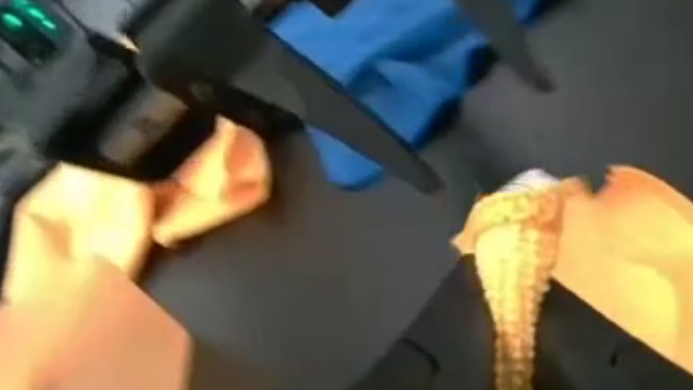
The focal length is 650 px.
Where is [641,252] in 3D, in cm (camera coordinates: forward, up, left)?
(21.7, -2.0, -10.4)

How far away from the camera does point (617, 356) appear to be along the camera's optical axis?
2.63 inches

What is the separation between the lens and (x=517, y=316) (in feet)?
0.27

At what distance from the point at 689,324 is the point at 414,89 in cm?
20.5

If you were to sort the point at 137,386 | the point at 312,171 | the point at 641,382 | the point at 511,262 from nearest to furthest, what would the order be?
1. the point at 641,382
2. the point at 511,262
3. the point at 137,386
4. the point at 312,171

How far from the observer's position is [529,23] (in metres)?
0.35

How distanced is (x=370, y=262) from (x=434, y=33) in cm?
14.6

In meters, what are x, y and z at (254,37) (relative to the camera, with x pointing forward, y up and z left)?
(0.177, 0.042, 0.024)

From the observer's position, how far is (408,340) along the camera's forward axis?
0.07 m

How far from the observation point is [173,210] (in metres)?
0.45

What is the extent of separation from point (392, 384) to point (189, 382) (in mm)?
298

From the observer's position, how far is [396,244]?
30.8cm

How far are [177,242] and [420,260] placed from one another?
0.20 m

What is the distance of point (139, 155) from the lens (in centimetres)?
21.5

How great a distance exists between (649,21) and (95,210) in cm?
36.8

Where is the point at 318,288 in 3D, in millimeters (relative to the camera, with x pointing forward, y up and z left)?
(324, -45, 12)

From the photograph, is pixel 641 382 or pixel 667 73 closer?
pixel 641 382

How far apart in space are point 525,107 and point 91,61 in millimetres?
200

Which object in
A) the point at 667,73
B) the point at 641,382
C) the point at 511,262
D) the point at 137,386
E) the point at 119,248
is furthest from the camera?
the point at 119,248

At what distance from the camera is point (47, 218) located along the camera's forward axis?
0.49 metres

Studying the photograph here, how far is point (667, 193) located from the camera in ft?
0.75

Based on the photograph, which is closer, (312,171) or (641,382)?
(641,382)

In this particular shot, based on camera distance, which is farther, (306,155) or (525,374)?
(306,155)
